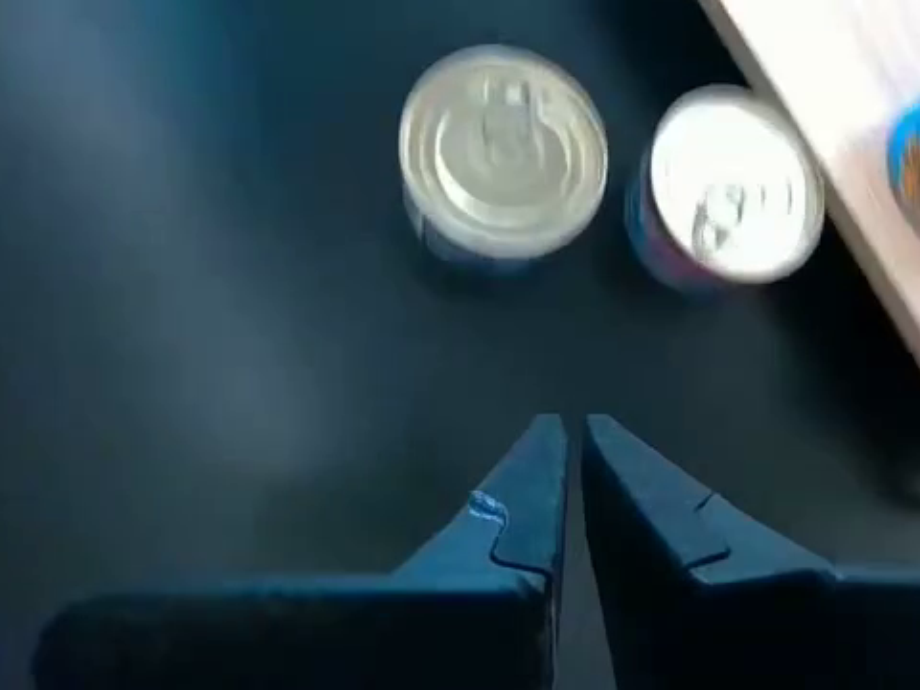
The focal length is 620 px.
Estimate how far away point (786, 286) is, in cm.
31.7
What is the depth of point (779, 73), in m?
0.29
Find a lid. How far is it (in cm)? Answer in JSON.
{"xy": [735, 183], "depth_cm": 27.7}
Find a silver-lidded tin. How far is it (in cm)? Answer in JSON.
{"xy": [505, 160], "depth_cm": 25.0}
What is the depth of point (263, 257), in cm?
26.5
